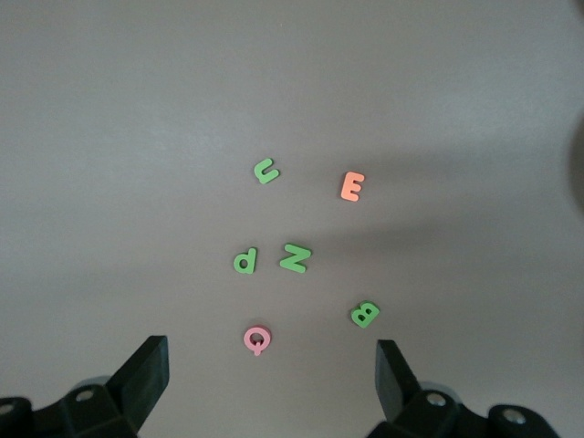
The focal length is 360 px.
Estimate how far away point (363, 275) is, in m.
0.433
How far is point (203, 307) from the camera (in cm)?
44.2
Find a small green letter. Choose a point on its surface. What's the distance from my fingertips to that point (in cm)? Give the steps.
Where the fingertips would meet: pixel (272, 356), depth ≈ 16.4 cm
Small green letter: pixel (366, 312), depth ≈ 43.6 cm
Forward = object depth - fingertip depth = 43.6 - 16.4 = 27.2 cm
Right of the fingertips ≈ 9.9 cm
Down from the fingertips ≈ 4.8 cm
Total distance = √(forward² + right² + down²) = √(27.2² + 9.9² + 4.8²) = 29.3 cm
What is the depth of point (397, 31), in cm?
38.2
